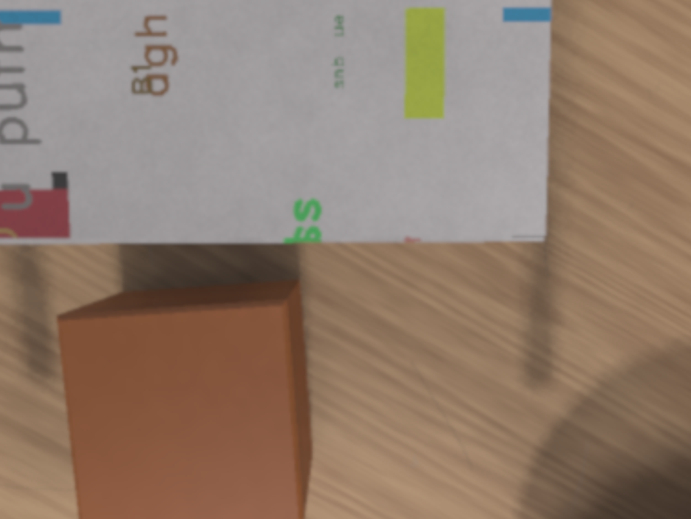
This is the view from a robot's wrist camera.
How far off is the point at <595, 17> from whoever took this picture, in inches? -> 6.7 in
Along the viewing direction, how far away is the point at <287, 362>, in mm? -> 132 mm
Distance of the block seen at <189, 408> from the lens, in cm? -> 13.2 cm
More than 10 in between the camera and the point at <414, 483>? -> no
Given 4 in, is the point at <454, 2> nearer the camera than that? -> no
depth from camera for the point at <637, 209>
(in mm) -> 172 mm
